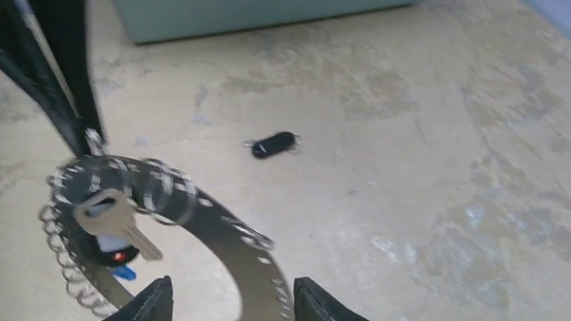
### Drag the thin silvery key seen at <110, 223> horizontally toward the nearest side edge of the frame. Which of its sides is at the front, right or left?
left

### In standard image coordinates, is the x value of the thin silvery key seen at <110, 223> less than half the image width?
yes

